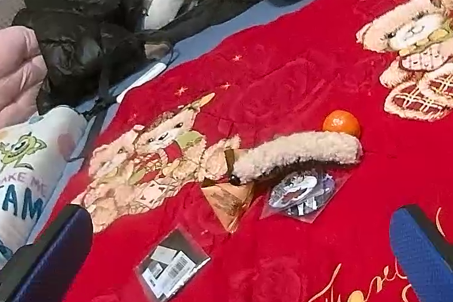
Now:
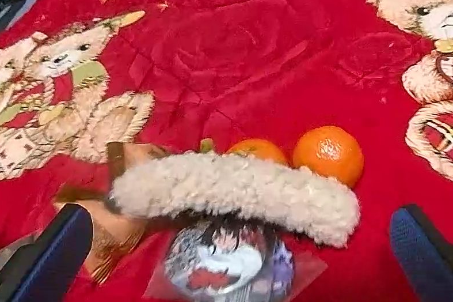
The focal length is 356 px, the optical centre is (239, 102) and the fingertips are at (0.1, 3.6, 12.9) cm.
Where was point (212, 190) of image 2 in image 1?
[284, 151]
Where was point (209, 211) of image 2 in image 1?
[285, 164]
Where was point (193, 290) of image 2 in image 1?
[285, 203]
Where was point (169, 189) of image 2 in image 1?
[262, 158]
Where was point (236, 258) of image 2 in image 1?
[304, 182]
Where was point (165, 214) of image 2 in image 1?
[263, 172]
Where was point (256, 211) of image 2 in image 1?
[307, 155]
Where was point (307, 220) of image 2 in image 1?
[332, 152]
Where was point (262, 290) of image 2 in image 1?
[319, 193]
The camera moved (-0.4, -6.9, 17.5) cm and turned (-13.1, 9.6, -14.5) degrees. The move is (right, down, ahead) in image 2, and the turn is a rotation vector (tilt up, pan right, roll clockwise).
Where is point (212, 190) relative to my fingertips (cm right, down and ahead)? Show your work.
Same point in image 1: (284, 151)
Lens distortion: small
Corrected for the turn = (284, 151) rotated by (13.1, -9.6, 14.5) degrees = (221, 72)
Parallax in y = 72 - 190 = -118 px
Pixels from centre = 72 - 102 = -30 px
Depth = (focal length × move down - pixels from centre × move ahead) / parallax = (356 × (-6.9) - (-30) × 17.5) / (-118) = (-2456.4 - (-525)) / (-118) = -1931.4 / (-118) = 16.4 cm
Right of the camera = (x - centre x) × depth / focal length = (212 - 239) × 16.4 / 356 = -1.2 cm
Down from the camera = (y - centre y) × depth / focal length = (190 - 102) × 16.4 / 356 = 4.1 cm
From the fingertips = (right, down, depth) - fingertips = (-1.2, 4.1, 16.4) - (0.1, 3.6, 12.9) = (-1.3, 0.5, 3.5) cm
If I closed now, would that point be between the fingertips? no
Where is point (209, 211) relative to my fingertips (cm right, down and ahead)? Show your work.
Same point in image 1: (285, 164)
Lens distortion: small
Corrected for the turn = (285, 164) rotated by (13.1, -9.6, 14.5) degrees = (219, 84)
Parallax in y = 84 - 211 = -127 px
Pixels from centre = 84 - 102 = -18 px
Depth = (focal length × move down - pixels from centre × move ahead) / parallax = (356 × (-6.9) - (-18) × 17.5) / (-127) = (-2456.4 - (-315)) / (-127) = -2141.4 / (-127) = 16.9 cm
Right of the camera ≈ -1.5 cm
Down from the camera ≈ 5.4 cm
From the fingertips = (right, down, depth) - fingertips = (-1.5, 5.4, 16.9) - (0.1, 3.6, 12.9) = (-1.6, 1.8, 4.0) cm
If I closed now, would that point be between the fingertips? no
